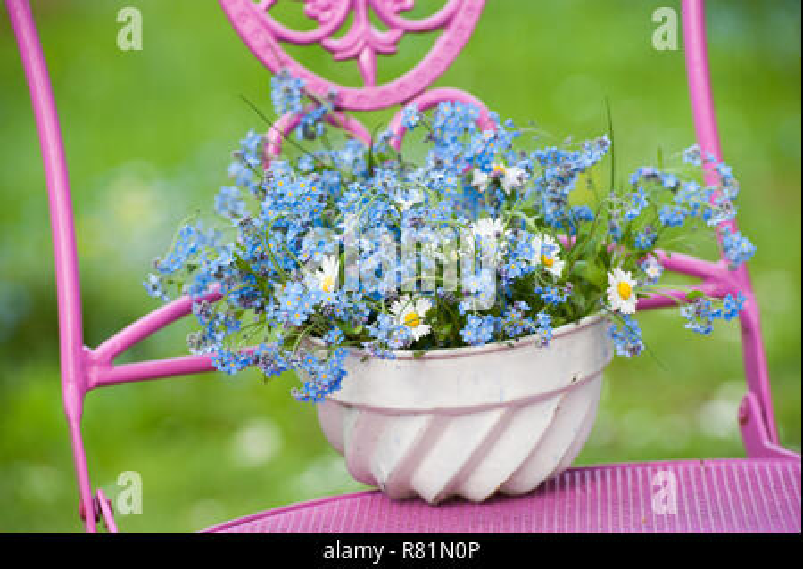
The overall length of the bouquet of flowers at (434, 243) works out to 35.0 cm.
